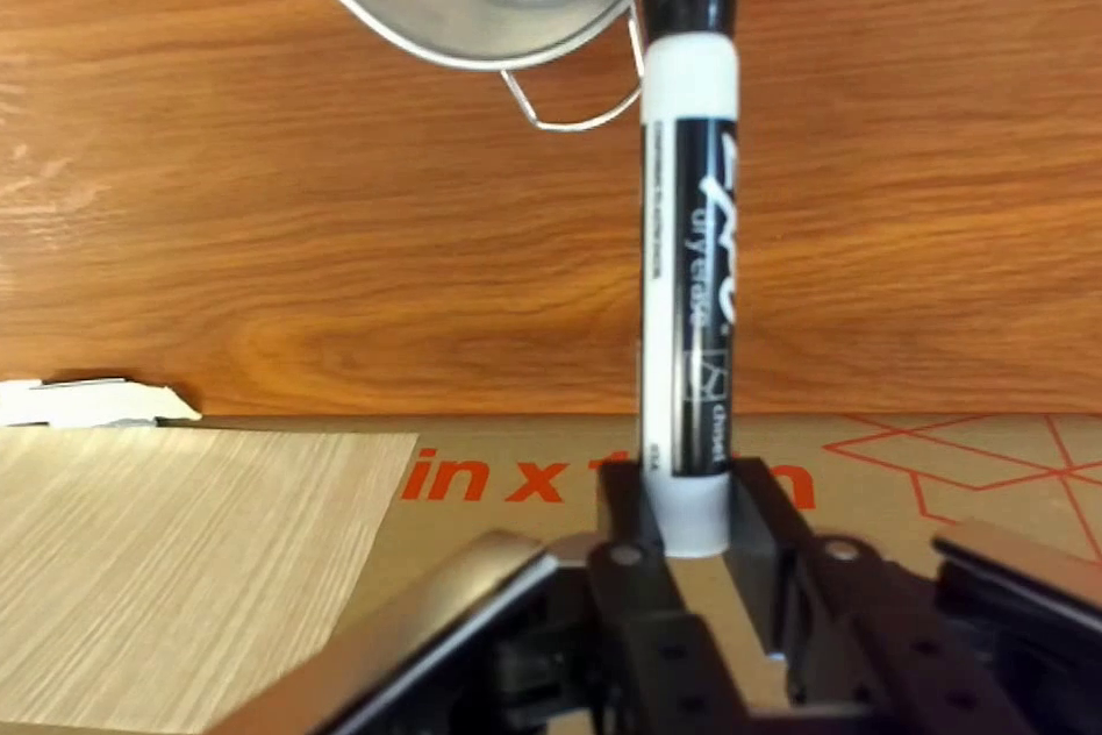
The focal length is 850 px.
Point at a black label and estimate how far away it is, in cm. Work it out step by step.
Pixel: (703, 135)
Opposite edges: (704, 474), (706, 120)
Apparent span = sqrt((706 - 704)**2 + (474 - 120)**2) = 354 px
True span ~ 6.3 cm
Depth = focal length * true span / apparent span = 850 * 6.3 / 354 = 15.1 cm
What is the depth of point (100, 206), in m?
0.334
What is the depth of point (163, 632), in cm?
29.7
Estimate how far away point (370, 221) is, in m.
0.317
